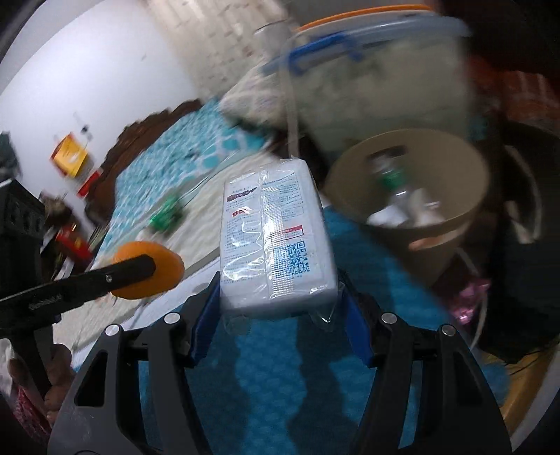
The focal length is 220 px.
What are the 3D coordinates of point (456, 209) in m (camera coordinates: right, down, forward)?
(0.252, -0.022, 0.231)

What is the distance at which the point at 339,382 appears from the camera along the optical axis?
104 mm

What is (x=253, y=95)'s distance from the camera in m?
0.53

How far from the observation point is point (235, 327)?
0.10 meters

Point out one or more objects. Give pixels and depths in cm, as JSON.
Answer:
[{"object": "blue floor mat", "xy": [280, 368], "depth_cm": 12.9}, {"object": "beige waste bin", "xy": [417, 231], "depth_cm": 17.5}, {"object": "white plastic-wrapped tissue pack", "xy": [277, 238], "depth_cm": 10.7}, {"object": "teal patterned blanket", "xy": [196, 147], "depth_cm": 105.2}]

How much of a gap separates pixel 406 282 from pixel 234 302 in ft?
0.37

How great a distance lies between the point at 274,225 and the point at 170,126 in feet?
7.75

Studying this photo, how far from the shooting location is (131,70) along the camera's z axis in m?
1.45

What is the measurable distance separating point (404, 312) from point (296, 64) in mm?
411

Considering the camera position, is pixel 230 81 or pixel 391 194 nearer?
pixel 391 194

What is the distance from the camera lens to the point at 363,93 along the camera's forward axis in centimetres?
30.5

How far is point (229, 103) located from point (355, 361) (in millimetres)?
690

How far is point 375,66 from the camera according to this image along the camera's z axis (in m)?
0.24

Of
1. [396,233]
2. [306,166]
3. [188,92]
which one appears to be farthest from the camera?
[188,92]

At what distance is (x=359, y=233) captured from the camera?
179 millimetres

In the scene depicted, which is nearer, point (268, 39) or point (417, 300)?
point (417, 300)

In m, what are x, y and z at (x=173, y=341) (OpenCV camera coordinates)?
(-0.037, 0.040, 0.060)

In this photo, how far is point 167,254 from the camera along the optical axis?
0.16 m
